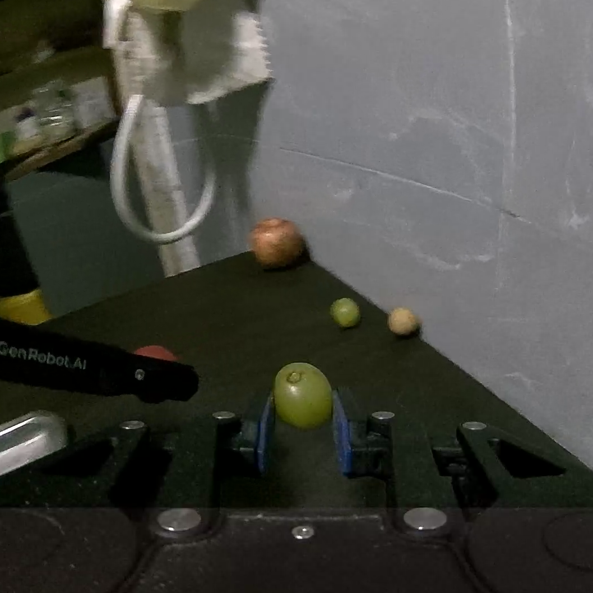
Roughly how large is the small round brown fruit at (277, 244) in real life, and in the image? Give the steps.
Physical size ≈ 6.4 cm
Opposite edges: (265, 219), (288, 265)
Size in pixels = √((288 - 265)² + (265 - 219)²) = 51 px
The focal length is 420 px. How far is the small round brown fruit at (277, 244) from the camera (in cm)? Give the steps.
Distance from the camera = focal length · physical size / size in pixels = 420 · 6.4 / 51 = 52.7 cm
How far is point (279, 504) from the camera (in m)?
0.243
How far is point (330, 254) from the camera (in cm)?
49.0
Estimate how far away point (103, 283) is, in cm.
111.4
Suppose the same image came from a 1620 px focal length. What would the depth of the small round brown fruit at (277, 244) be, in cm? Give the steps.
Distance from the camera = focal length · physical size / size in pixels = 1620 · 6.4 / 51 = 203.3 cm
